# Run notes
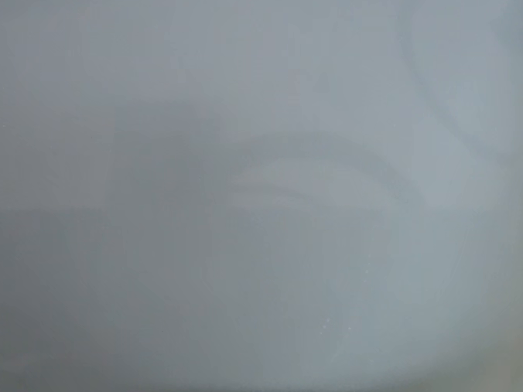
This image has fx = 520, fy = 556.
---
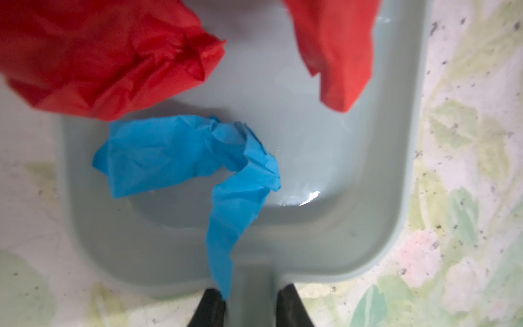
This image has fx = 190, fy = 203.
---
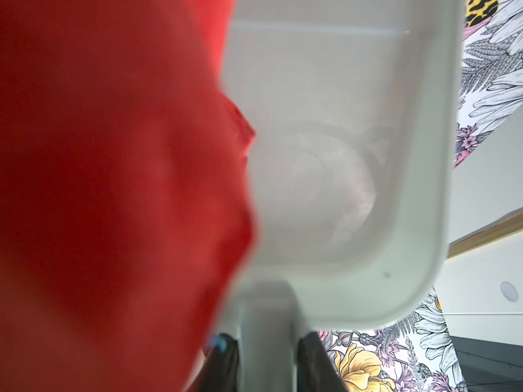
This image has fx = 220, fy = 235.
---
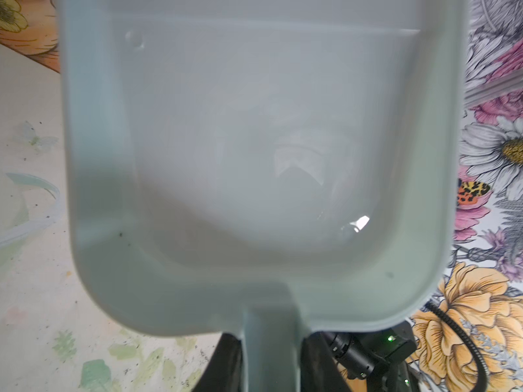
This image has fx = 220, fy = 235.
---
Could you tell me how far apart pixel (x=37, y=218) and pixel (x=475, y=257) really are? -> about 1039 millimetres
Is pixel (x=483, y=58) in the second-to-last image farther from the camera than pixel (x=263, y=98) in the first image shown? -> yes
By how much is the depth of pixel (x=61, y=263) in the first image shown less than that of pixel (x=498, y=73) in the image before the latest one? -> 319 millimetres
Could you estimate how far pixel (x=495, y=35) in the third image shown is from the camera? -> about 348 millimetres
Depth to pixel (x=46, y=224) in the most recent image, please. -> about 321 millimetres
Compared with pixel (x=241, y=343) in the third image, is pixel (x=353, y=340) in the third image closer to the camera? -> no
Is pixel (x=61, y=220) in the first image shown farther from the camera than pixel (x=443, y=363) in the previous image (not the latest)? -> no
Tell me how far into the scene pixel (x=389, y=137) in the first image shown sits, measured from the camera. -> about 100 millimetres
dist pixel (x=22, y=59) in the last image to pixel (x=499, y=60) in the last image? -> about 1092 millimetres
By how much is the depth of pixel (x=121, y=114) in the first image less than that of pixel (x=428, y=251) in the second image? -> 40 millimetres
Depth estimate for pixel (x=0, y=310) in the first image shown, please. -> about 86 millimetres
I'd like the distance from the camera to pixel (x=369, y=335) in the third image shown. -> about 862 millimetres
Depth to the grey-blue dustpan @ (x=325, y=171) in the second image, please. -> about 99 millimetres
